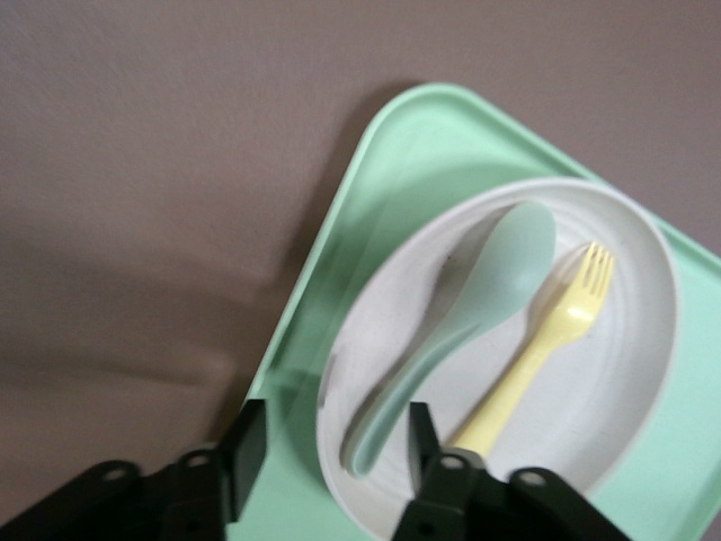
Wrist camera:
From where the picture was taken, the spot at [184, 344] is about 18 centimeters away.
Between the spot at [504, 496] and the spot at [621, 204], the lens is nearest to the spot at [504, 496].
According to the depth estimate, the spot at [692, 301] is 26 centimeters from the camera.
